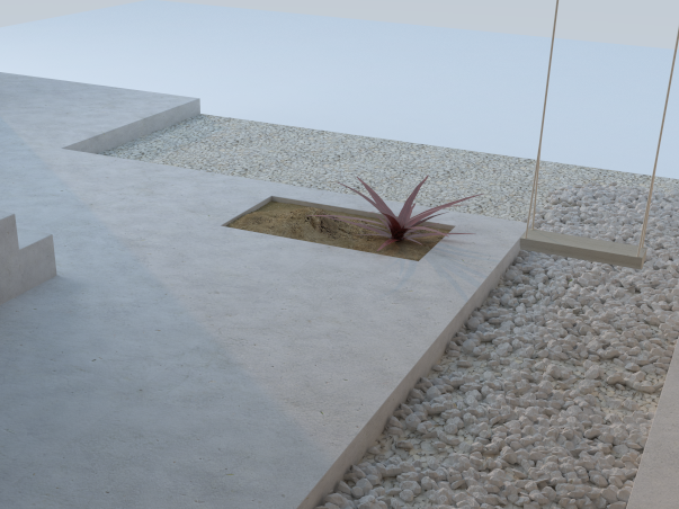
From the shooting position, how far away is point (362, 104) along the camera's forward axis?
433 inches

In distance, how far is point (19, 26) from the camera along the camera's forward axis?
49.6ft

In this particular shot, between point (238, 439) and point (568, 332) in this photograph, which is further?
point (568, 332)

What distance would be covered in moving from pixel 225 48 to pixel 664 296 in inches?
409

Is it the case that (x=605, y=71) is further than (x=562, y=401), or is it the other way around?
(x=605, y=71)

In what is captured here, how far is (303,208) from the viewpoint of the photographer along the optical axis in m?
4.96

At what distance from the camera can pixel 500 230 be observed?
16.2 ft

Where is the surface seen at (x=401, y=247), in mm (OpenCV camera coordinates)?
(293, -32, 4733)

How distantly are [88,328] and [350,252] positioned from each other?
1.33 metres

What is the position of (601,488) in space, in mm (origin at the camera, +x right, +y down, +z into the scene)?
(815, 723, 3023)

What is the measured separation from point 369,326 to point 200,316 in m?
0.66

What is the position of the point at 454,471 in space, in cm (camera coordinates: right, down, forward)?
(36, 67, 302)

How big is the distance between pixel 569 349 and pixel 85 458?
6.39ft

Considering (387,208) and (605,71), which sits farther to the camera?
(605,71)

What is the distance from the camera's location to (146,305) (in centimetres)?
395

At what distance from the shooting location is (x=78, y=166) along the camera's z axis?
575 centimetres

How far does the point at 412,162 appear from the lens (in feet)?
21.2

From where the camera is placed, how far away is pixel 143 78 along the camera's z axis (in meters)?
11.9

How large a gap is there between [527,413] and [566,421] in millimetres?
140

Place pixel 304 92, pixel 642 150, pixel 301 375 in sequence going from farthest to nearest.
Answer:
pixel 304 92 → pixel 642 150 → pixel 301 375

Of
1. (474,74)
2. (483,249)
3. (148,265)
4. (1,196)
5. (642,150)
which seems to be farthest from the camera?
(474,74)

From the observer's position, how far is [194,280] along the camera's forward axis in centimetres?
420

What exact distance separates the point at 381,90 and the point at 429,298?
785cm
